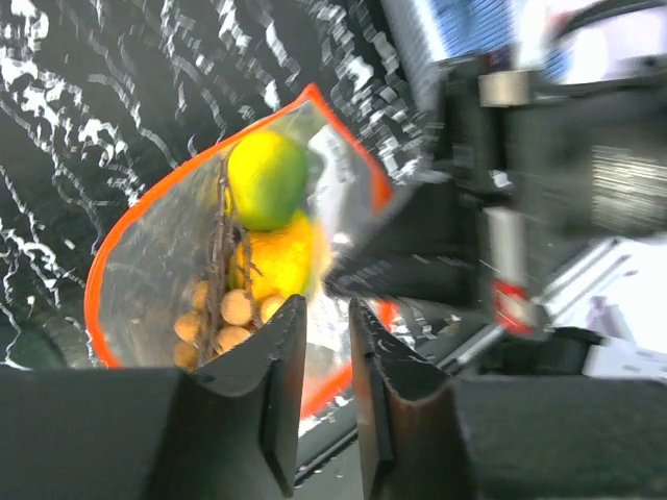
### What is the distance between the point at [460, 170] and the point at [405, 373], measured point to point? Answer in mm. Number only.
93

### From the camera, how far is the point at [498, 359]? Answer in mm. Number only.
540

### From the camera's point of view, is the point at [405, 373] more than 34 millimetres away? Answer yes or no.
yes

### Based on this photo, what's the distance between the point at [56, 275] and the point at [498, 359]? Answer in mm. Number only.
521

